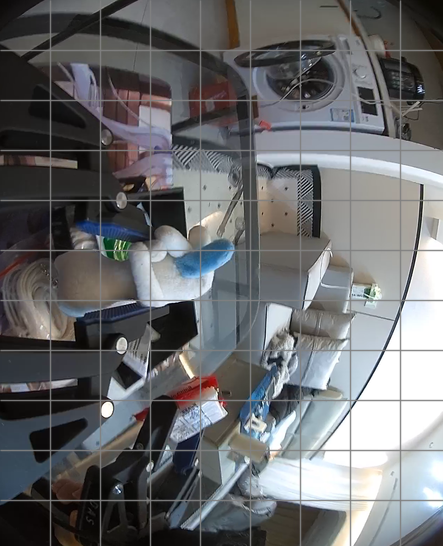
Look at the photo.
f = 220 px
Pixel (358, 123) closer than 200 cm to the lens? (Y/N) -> Y.
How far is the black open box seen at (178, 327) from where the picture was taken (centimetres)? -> Roughly 26.7 cm.
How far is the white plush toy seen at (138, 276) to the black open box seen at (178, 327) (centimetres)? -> Roughly 18.8 cm.
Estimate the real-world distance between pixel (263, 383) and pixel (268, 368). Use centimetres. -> Roughly 38.3 cm.
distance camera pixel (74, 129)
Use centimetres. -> Roughly 4.7 cm.
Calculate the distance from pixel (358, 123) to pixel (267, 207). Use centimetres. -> Roughly 102.3 cm.
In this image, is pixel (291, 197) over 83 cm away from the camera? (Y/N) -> Y.
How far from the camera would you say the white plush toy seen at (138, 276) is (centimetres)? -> Roughly 9.2 cm.
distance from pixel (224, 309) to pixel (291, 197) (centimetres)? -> Roughly 127.2 cm.
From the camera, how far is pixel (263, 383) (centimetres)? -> Roughly 76.3 cm.
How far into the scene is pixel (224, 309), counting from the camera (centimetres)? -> Roughly 50.7 cm.
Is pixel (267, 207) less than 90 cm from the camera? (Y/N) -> N.
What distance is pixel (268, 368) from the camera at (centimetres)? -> Roughly 111.7 cm.
